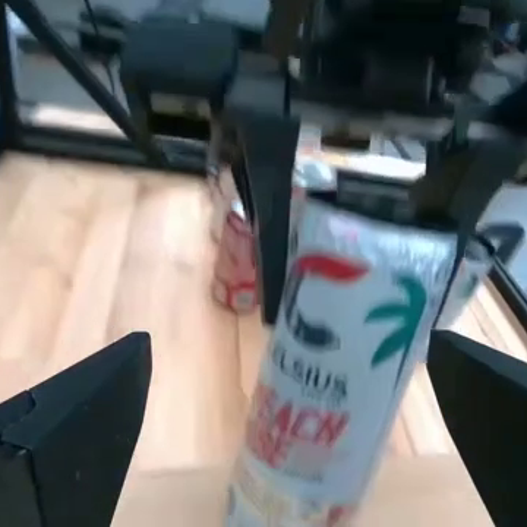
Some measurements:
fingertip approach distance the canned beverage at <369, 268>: 4 cm
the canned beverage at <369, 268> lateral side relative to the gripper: Right
